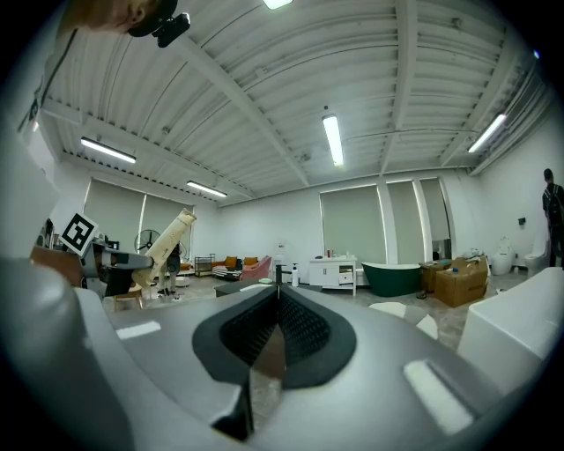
Operator: If I'm looking through this camera, how far away is the point at column 307, row 127? Reply in plain English.
Robot: The point at column 307, row 127 appears at a camera distance of 194cm.
Operator: closer to camera: the point at column 176, row 173 or the point at column 231, row 223? Reply in plain English.
Robot: Looking at the point at column 176, row 173 and the point at column 231, row 223, what sits nearer the lens is the point at column 176, row 173.
Operator: What is the true 3D distance from the point at column 231, row 223 to the point at column 381, row 285? Reply in plain English.
Robot: Going straight from the point at column 231, row 223 to the point at column 381, row 285 covers 509cm.
